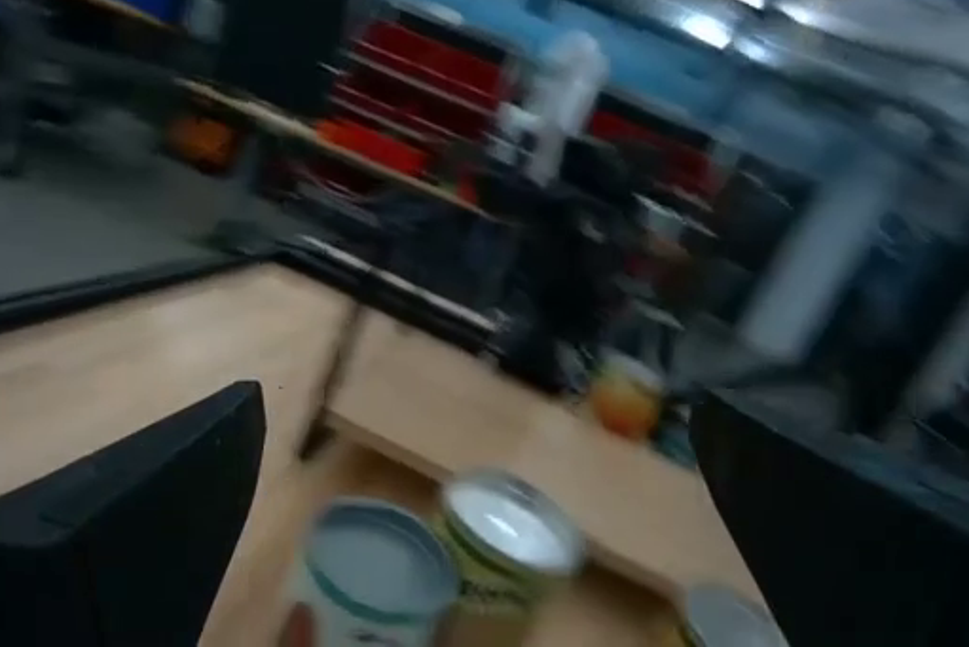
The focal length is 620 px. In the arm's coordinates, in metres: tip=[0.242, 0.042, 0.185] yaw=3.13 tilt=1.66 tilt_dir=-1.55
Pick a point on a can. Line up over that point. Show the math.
Can: at (374, 583)
Where the gripper would land: below the image
Gap right in the image ≈ 0.012 m
Gap up in the image ≈ 0.101 m
Image right, in the arm's axes = (cos(yaw), sin(yaw)) = (cos(3.13), sin(3.13)) = (-1.000, 0.012)
Image up, in the arm's axes = (-sin(yaw), cos(yaw)) = (-0.012, -1.000)
Move = gap right · image right + gap up · image up = 0.012 · (-1.000, 0.012) + 0.101 · (-0.012, -1.000) = (-0.013, -0.101) m
New position = tip + move = (0.242, 0.042) + (-0.013, -0.101) = (0.229, -0.059) m
Distance to move = √((-0.013)² + (-0.101)²) = 0.102 m
Already lined up (within 0.02 m)? 0.102 ≥ 0.02, so no
